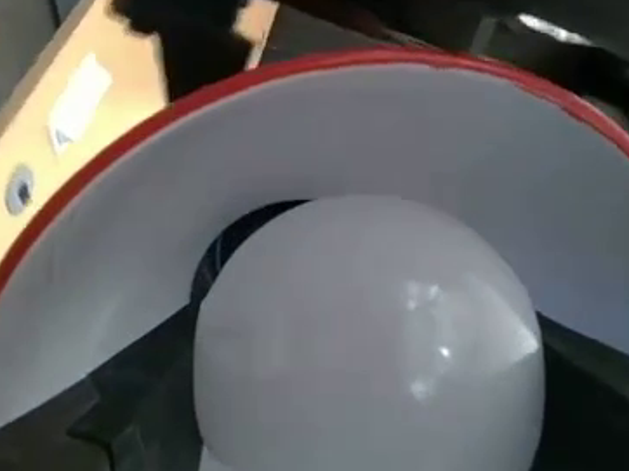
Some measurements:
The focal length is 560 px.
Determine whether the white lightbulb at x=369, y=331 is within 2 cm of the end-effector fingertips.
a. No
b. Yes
a. No
